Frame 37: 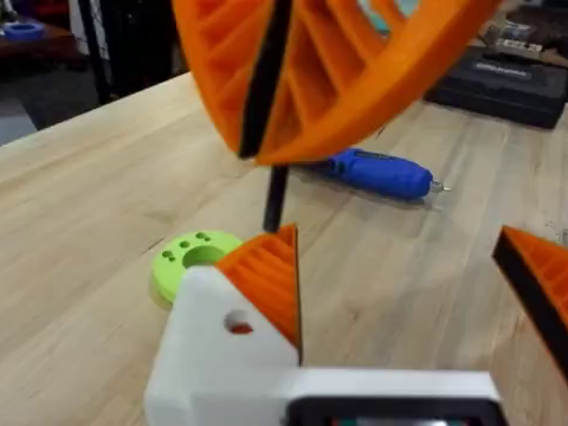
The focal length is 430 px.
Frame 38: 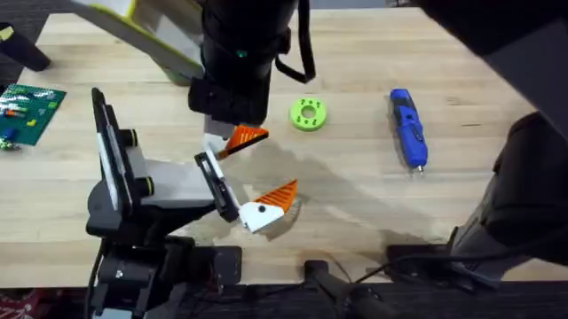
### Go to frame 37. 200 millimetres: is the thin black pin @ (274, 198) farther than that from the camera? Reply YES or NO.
NO.

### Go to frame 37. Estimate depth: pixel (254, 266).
186 millimetres.

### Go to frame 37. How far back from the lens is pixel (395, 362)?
340 millimetres.

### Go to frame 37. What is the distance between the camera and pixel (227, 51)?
123 millimetres.

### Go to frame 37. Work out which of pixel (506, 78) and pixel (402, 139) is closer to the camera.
Pixel (402, 139).

